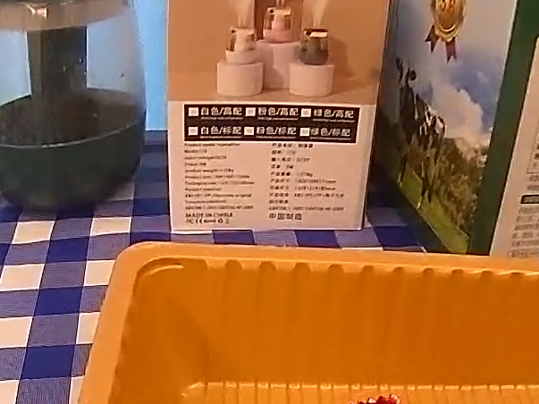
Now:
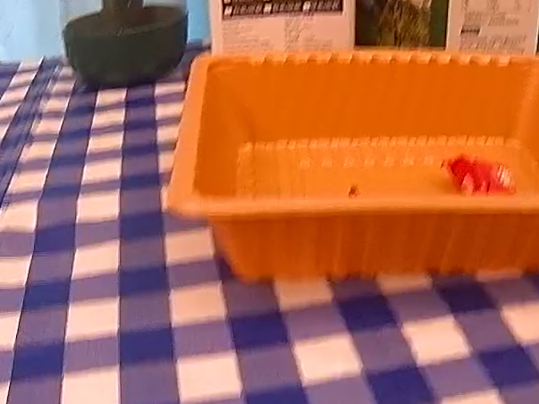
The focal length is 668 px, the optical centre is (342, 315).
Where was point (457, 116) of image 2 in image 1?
[507, 353]
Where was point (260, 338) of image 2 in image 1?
out of view
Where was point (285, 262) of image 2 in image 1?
out of view
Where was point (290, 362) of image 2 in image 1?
out of view
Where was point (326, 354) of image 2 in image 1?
out of view
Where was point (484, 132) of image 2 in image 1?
out of view
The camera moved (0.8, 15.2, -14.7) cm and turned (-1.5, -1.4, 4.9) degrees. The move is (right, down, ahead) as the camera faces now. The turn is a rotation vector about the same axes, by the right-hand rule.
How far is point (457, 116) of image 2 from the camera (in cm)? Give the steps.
Match in image 1: (507, 353)
Lens distortion: too large to triangulate
Estimated depth ≈ 48.1 cm
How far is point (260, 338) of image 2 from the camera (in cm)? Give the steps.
Match in image 1: out of view, so can't triangulate
Estimated depth ≈ 32.4 cm
